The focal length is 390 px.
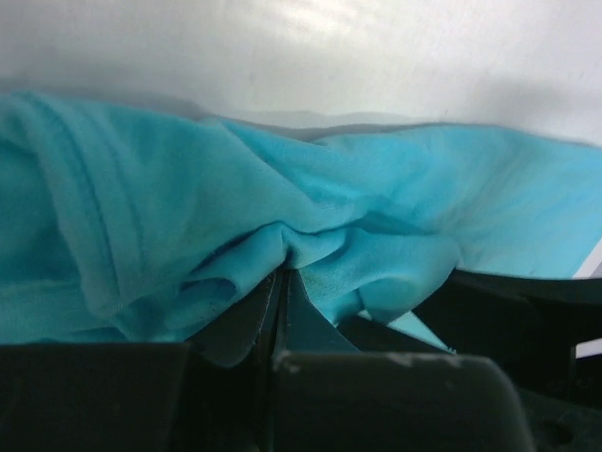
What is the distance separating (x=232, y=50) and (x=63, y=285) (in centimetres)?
7.7

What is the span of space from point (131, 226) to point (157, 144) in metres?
0.023

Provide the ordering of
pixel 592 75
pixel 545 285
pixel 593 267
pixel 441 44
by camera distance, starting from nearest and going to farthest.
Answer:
pixel 441 44
pixel 545 285
pixel 592 75
pixel 593 267

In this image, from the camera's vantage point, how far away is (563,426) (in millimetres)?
123

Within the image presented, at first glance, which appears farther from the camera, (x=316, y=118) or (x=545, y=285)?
(x=545, y=285)

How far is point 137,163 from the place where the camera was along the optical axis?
0.096 meters

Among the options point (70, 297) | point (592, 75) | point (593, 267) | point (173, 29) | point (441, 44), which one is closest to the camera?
point (173, 29)

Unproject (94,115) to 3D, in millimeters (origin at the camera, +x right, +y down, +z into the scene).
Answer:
(-46, -25, 86)

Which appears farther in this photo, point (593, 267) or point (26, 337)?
point (593, 267)

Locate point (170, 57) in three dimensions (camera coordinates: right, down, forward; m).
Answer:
(-0.031, -0.039, 0.091)

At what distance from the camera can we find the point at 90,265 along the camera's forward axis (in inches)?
3.98

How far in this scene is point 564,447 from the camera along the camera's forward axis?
0.119 meters

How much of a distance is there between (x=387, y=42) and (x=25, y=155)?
0.108 metres

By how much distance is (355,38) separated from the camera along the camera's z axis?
4.66 inches

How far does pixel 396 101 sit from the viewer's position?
0.144m

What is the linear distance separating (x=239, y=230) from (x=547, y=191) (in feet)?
0.797

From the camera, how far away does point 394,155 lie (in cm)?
15.0

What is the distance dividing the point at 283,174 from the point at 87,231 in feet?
0.192

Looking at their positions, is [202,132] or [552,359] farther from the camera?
[552,359]

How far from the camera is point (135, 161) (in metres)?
0.096

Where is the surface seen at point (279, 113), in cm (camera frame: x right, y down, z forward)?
(-0.6, -3.3, 11.7)

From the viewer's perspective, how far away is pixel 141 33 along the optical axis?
8.5cm

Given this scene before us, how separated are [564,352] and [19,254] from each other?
0.206 metres
